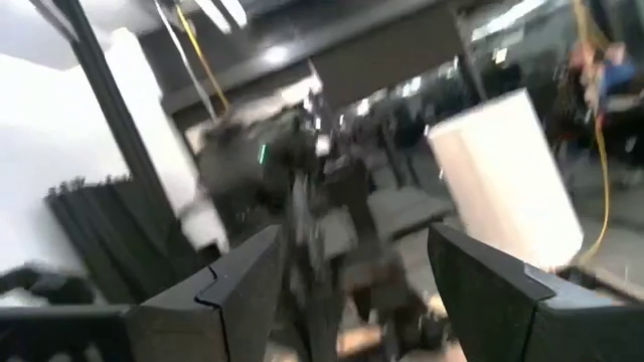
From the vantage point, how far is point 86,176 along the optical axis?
286.7 centimetres

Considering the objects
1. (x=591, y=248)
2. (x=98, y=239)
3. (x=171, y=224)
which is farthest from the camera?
(x=98, y=239)

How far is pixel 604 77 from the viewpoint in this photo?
2603 mm

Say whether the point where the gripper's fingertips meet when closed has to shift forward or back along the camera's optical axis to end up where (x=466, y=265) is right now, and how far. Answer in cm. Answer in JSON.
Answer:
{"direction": "back", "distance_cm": 2.9}

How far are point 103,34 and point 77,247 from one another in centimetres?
228.3

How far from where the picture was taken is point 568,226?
1.599ft

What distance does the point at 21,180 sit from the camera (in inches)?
94.96

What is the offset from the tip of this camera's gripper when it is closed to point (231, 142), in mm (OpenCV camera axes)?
(-95, -53, 178)

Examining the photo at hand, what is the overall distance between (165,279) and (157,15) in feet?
8.89

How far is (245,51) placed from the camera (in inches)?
139.00

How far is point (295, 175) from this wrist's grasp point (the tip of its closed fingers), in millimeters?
177

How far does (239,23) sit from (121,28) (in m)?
1.28

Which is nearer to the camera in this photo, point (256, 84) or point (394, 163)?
point (394, 163)

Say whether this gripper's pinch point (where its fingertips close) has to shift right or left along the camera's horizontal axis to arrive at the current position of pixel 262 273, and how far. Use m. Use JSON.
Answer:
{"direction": "left", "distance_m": 0.026}

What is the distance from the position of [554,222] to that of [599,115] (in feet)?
8.13

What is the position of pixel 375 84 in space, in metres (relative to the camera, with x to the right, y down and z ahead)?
(0.525, -1.040, 3.514)

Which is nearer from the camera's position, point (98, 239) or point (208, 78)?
point (98, 239)

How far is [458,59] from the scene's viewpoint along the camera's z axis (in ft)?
11.30

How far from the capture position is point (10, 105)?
2.55 m

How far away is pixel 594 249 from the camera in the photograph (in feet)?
7.40

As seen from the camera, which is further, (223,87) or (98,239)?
(223,87)

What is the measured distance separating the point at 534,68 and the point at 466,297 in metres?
4.17

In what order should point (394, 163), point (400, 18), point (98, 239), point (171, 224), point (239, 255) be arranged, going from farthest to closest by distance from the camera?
point (400, 18) → point (98, 239) → point (394, 163) → point (171, 224) → point (239, 255)

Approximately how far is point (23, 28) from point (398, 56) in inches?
130.27

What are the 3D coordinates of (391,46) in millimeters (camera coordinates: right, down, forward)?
(687, -1431, 3451)

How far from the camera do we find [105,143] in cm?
319.3

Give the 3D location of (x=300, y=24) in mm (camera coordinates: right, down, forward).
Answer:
(-288, -1678, 3472)
